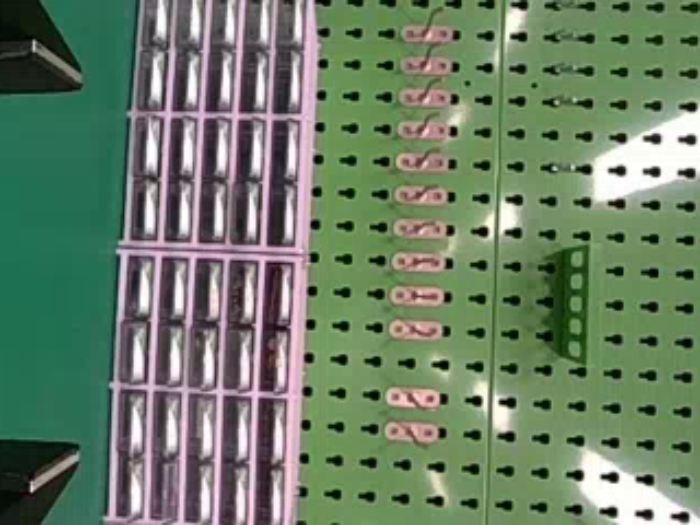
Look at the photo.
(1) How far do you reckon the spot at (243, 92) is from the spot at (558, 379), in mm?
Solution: 587 mm
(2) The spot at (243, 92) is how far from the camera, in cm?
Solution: 56.5 cm
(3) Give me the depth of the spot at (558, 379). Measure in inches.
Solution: 27.8 in
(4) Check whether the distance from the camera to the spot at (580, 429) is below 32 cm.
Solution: no
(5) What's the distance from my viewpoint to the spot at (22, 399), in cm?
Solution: 38.5 cm
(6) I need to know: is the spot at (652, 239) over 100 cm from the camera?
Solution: no
